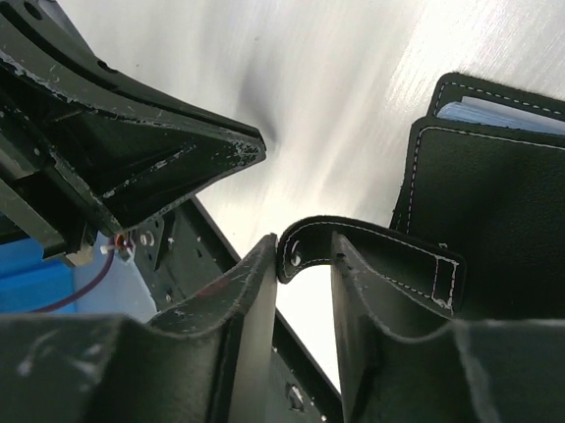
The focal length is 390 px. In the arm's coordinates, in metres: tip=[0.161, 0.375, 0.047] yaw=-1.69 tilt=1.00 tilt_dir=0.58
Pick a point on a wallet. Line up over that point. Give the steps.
Wallet: at (475, 304)
Where the gripper would land: (361, 226)
Gap right in the picture: about 0.061 m
Gap up in the picture: about -0.010 m
Picture right, in the arm's axes = (cos(yaw), sin(yaw)) = (cos(-1.69), sin(-1.69)) = (-0.119, -0.993)
Picture up, in the arm's axes = (-sin(yaw), cos(yaw)) = (0.993, -0.119)
Move = gap right * picture right + gap up * picture up = 0.061 * (-0.119, -0.993) + (-0.010) * (0.993, -0.119) = (-0.017, -0.059) m
Goal = tip + move = (0.161, 0.375) + (-0.017, -0.059) = (0.144, 0.316) m
Distance to move = sqrt((-0.017)^2 + (-0.059)^2) = 0.061 m
Already lined up (within 0.02 m)? 0.061 >= 0.02, so no
